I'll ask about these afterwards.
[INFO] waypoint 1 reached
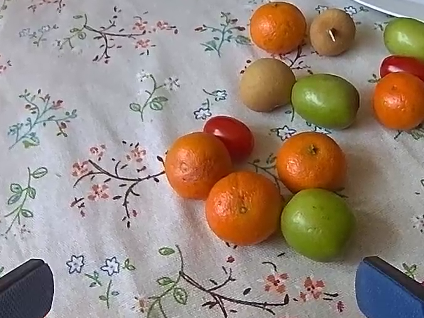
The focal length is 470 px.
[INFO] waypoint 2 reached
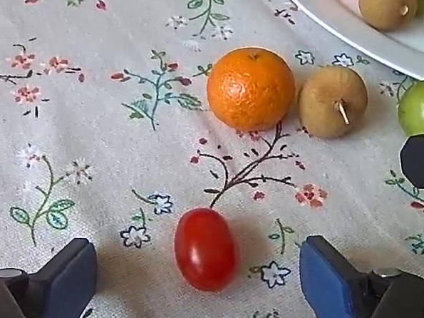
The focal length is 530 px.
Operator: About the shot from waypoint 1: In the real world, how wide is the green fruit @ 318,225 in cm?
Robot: 3.0 centimetres
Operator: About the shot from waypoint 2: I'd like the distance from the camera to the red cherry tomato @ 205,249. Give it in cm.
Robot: 15.7 centimetres
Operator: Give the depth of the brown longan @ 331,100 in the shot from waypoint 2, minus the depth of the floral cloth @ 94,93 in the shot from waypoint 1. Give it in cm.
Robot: -8.9 centimetres
